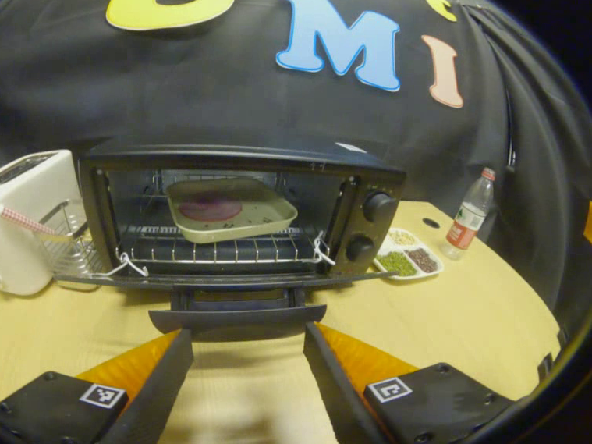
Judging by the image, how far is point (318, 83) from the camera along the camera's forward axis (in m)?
0.50

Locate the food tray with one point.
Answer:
[230,208]

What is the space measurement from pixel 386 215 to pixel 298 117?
14.40 inches

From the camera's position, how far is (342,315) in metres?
0.32

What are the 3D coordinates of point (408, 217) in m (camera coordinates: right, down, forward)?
(0.323, -0.014, 0.661)

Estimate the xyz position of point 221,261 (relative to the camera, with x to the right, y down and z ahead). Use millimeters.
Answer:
(-95, 58, 309)

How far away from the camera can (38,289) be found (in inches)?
7.66

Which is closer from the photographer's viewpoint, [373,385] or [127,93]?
[373,385]

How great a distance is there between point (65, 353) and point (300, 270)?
0.33 meters

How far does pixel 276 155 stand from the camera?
221 millimetres

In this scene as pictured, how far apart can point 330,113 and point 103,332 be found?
64.3 centimetres

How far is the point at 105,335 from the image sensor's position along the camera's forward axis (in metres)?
0.20

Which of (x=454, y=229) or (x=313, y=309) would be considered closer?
(x=313, y=309)

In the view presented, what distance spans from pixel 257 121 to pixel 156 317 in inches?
19.41

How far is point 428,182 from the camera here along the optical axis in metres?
0.78

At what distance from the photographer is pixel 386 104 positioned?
58.2 cm

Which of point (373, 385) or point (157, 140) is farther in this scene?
point (157, 140)

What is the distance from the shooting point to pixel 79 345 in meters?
0.17
